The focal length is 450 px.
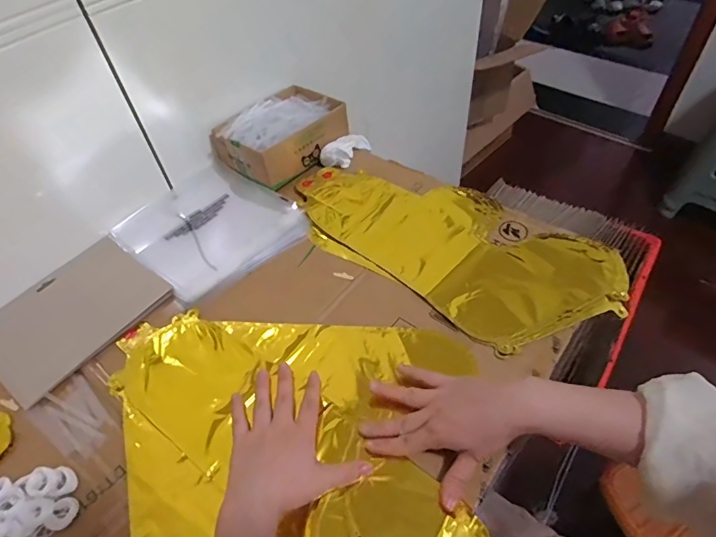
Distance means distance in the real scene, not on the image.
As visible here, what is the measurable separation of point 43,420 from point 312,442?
28.8 centimetres

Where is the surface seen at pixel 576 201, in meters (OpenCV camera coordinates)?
(1.117, -0.344, 2.285)

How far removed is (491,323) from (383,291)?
0.440 ft

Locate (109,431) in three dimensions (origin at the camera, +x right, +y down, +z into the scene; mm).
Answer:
(-255, 167, 460)

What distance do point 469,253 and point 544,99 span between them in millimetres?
2032

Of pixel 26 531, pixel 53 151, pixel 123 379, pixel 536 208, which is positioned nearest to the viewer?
pixel 26 531

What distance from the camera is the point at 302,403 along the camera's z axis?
0.462 meters

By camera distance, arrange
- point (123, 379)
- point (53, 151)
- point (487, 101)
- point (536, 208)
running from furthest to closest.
point (487, 101)
point (536, 208)
point (53, 151)
point (123, 379)

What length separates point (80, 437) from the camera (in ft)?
1.495

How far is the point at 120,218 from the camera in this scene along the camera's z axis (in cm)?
65.8

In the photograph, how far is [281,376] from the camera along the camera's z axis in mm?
483

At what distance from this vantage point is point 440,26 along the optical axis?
1303mm

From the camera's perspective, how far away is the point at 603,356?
0.775m

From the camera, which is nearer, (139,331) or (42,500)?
(42,500)

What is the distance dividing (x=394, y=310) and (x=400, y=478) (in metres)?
0.189

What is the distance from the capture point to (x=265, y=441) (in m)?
0.421

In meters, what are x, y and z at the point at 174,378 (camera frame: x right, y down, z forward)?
(-0.203, 0.121, 0.494)

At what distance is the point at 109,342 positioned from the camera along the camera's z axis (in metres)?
0.536

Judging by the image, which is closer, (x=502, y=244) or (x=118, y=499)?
(x=118, y=499)

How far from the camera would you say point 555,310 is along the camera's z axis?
20.75 inches

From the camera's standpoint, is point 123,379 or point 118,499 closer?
point 118,499

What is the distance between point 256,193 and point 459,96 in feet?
3.052

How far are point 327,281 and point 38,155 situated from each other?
403mm
